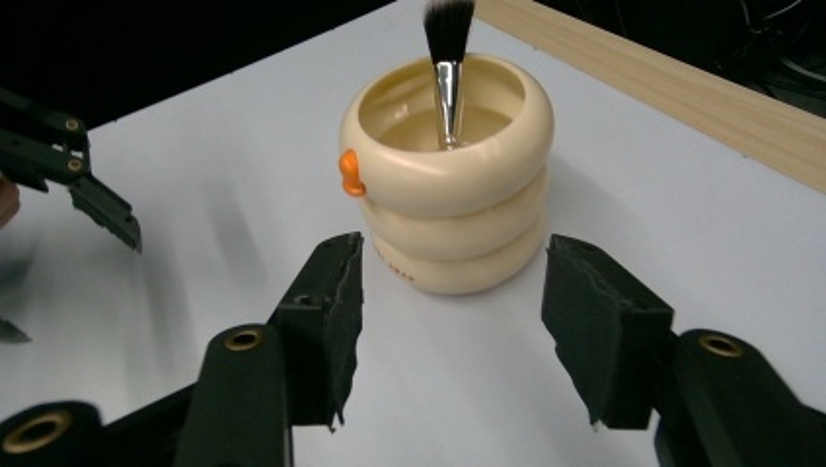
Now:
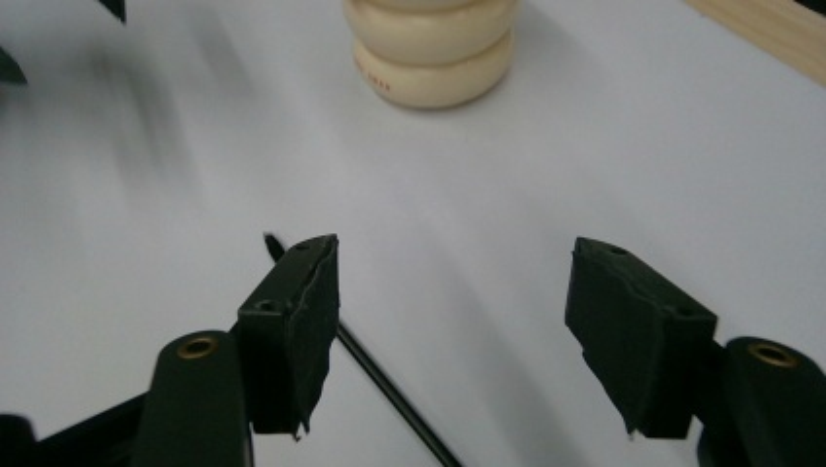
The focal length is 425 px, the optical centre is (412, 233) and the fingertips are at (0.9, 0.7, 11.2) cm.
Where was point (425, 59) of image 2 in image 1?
[450, 255]
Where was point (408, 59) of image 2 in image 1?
[432, 255]
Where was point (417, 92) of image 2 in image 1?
[444, 281]
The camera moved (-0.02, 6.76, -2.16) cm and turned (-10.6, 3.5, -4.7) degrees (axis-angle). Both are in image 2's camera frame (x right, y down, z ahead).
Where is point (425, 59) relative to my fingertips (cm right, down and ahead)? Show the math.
Same point in image 1: (450, 255)
Lens distortion: small
Corrected for the turn = (450, 255) rotated by (10.6, -3.5, 4.7) degrees = (425, 178)
Disparity in y = 178 − 59 = 119 px
Pixels from centre = 178 − 233 = -55 px
Depth = (focal length × move down − pixels from centre × move ahead) ÷ disparity = (425 × 6.76 − (-55) × (-2.16)) ÷ 119 = (2873 − 118.8) ÷ 119 = 2754.2 ÷ 119 = 23.1 cm
Right of the camera = (x − centre x) × depth ÷ focal length = (425 − 412) × 23.1 ÷ 425 = 0.7 cm
Down from the camera = (y − centre y) × depth ÷ focal length = (59 − 233) × 23.1 ÷ 425 = -9.5 cm
Offset = (right, down, depth) − fingertips = (0.7, -9.5, 23.1) − (0.9, 0.7, 11.2) = (-0.2, -10.2, 11.9) cm
Would the fingertips close on that exact spot? no
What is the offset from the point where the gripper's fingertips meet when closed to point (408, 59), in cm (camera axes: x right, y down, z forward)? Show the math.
Same point in image 1: (432, 255)
Lens distortion: small
Corrected for the turn = (432, 255) rotated by (10.6, -3.5, 4.7) degrees = (407, 177)
Disparity in y = 177 − 59 = 118 px
Pixels from centre = 177 − 233 = -56 px
Depth = (focal length × move down − pixels from centre × move ahead) ÷ disparity = (425 × 6.76 − (-56) × (-2.16)) ÷ 118 = (2873 − 120.96) ÷ 118 = 2752.04 ÷ 118 = 23.3 cm
Right of the camera = (x − centre x) × depth ÷ focal length = (408 − 412) × 23.3 ÷ 425 = -0.2 cm
Down from the camera = (y − centre y) × depth ÷ focal length = (59 − 233) × 23.3 ÷ 425 = -9.5 cm
Offset = (right, down, depth) − fingertips = (-0.2, -9.5, 23.3) − (0.9, 0.7, 11.2) = (-1.1, -10.2, 12.1) cm
Would the fingertips close on that exact spot? no
